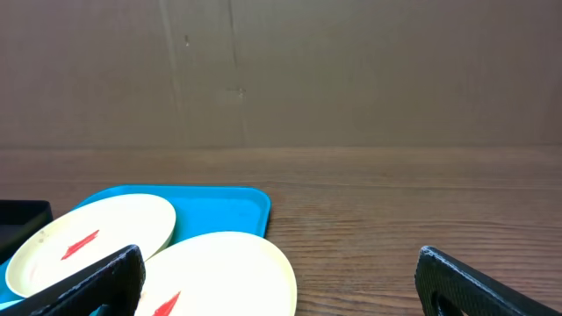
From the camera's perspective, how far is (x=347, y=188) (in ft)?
1.56

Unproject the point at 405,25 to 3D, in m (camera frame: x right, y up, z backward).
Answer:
(0.234, 0.242, -0.522)

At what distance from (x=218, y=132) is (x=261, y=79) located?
0.16 metres

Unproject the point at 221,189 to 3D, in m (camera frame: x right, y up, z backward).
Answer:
(-0.091, -0.052, -0.460)

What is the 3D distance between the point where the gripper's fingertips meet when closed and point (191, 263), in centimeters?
25.8

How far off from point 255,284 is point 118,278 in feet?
0.76

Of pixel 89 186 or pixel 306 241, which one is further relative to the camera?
pixel 89 186

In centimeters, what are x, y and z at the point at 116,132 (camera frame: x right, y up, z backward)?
(-39.6, 6.1, -69.1)

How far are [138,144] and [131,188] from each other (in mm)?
246

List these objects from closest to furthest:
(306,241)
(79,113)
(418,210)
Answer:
(306,241), (418,210), (79,113)

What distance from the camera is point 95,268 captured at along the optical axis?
0.07 meters

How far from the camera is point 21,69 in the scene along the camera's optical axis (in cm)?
65.5

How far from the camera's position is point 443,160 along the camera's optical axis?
21.38 inches

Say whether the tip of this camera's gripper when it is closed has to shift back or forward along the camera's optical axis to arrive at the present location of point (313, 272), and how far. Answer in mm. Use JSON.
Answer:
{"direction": "forward", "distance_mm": 224}

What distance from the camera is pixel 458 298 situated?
73mm

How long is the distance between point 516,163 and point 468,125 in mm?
110

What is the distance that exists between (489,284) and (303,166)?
489 mm

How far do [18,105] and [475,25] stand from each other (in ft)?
3.35

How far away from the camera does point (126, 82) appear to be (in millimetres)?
636

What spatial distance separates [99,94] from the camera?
0.66 meters

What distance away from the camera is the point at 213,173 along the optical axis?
550mm

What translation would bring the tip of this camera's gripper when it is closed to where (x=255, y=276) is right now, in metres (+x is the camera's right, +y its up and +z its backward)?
(-0.024, -0.090, -0.200)

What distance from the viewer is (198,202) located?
1.489 feet

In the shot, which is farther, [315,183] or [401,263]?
[315,183]

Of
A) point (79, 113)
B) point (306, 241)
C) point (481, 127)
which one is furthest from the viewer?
point (79, 113)

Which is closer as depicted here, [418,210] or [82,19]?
[418,210]

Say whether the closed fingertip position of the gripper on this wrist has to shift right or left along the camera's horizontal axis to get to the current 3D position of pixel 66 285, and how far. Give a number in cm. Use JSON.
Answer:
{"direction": "left", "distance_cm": 4.9}
